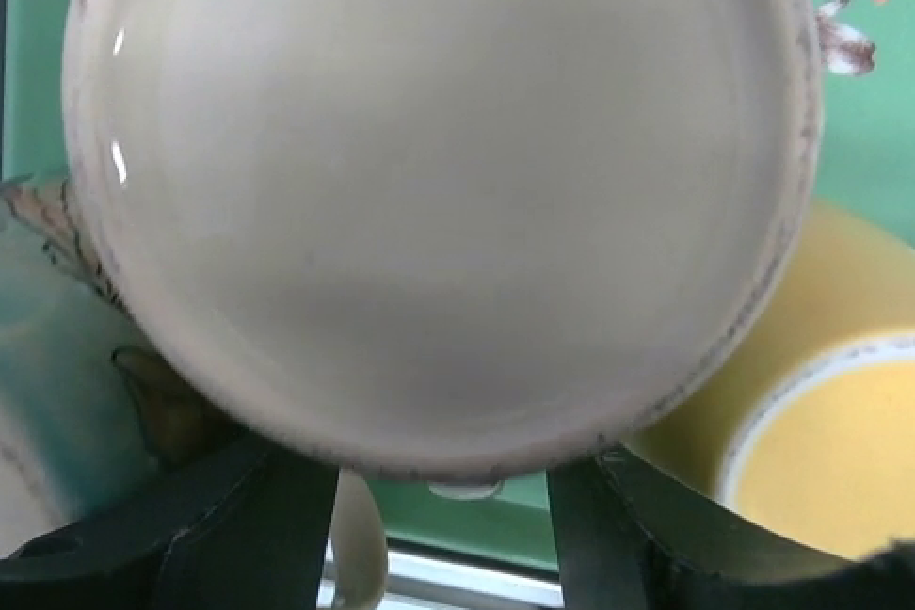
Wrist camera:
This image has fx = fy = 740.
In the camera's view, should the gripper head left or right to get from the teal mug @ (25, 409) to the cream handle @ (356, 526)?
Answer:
right
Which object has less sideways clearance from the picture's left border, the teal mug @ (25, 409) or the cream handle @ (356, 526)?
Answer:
the teal mug
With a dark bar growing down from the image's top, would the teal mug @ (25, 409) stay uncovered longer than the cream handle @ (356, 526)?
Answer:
no
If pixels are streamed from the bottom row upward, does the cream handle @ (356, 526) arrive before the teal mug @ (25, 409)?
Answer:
yes
